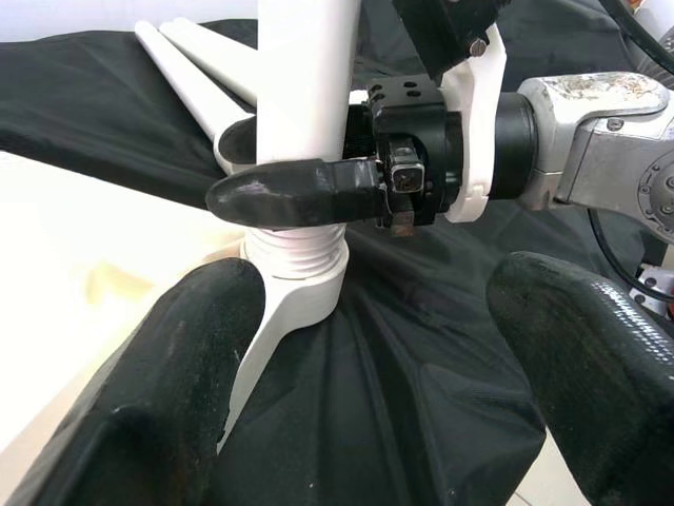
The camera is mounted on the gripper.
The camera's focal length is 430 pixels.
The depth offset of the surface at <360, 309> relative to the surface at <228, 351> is 15.9cm.
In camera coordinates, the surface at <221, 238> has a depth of 26.0cm.
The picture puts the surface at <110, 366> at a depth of 6.1cm.
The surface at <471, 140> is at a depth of 15.4cm.
